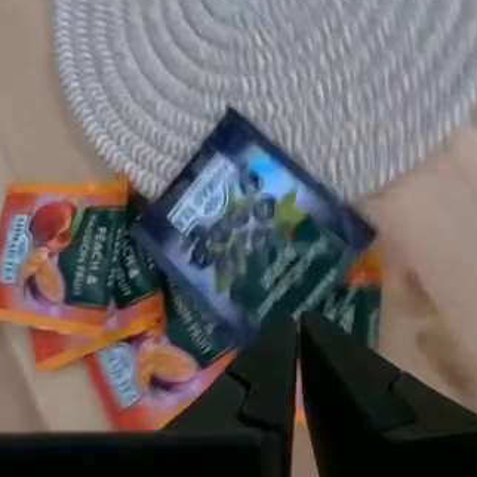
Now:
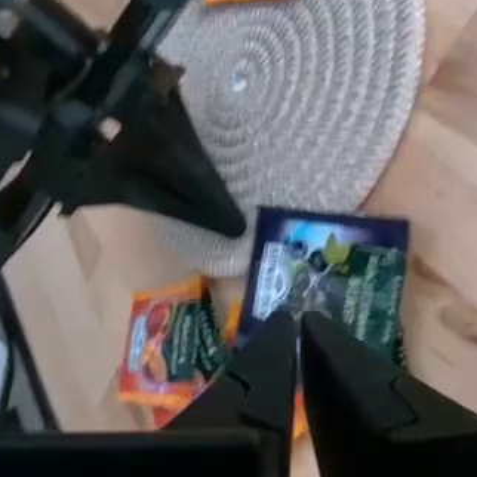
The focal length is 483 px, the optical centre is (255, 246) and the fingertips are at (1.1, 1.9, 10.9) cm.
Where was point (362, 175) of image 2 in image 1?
[391, 163]
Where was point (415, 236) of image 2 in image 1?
[416, 257]
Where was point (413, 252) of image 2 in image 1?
[407, 268]
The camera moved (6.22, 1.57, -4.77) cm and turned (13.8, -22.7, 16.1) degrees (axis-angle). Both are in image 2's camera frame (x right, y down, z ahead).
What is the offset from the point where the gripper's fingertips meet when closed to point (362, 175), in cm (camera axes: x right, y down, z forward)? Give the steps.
Match in image 1: (391, 163)
Lens distortion: small
Without the rotation = (391, 163) rotated by (-13.8, 22.7, -16.1) degrees = (609, 204)
Disparity in x = 609 - 362 = 247 px
Pixels from centre = 609 - 255 = 354 px
Depth = (focal length * move right - pixels from centre * move ahead) / disparity = (483 * 6.22 - 354 * (-4.77)) / 247 = (3004.26 - (-1688.58)) / 247 = 4692.84 / 247 = 19.0 cm
Right of the camera = (x - centre x) * depth / focal length = (362 - 255) * 19.0 / 483 = 4.2 cm
Down from the camera = (y - centre y) * depth / focal length = (175 - 246) * 19.0 / 483 = -2.8 cm
From the fingertips = (right, down, depth) - fingertips = (4.2, -2.8, 19.0) - (1.1, 1.9, 10.9) = (3.1, -4.7, 8.1) cm
If I closed now, would that point be between the fingertips? no
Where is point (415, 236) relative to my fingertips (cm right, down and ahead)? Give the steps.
Match in image 1: (416, 257)
Lens distortion: small
Without the rotation = (416, 257) rotated by (-13.8, 22.7, -16.1) degrees = (698, 303)
Disparity in x = 698 - 415 = 283 px
Pixels from centre = 698 - 255 = 443 px
Depth = (focal length * move right - pixels from centre * move ahead) / disparity = (483 * 6.22 - 443 * (-4.77)) / 283 = (3004.26 - (-2113.11)) / 283 = 5117.37 / 283 = 18.1 cm
Right of the camera = (x - centre x) * depth / focal length = (415 - 255) * 18.1 / 483 = 6.0 cm
Down from the camera = (y - centre y) * depth / focal length = (236 - 246) * 18.1 / 483 = -0.4 cm
From the fingertips = (right, down, depth) - fingertips = (6.0, -0.4, 18.1) - (1.1, 1.9, 10.9) = (4.9, -2.3, 7.2) cm
If I closed now, would that point be between the fingertips? no
